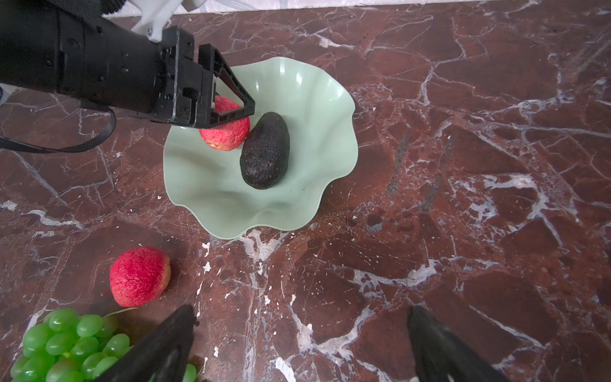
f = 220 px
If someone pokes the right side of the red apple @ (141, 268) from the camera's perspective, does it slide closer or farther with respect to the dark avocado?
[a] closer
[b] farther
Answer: [b]
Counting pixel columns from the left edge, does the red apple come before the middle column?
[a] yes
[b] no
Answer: [a]
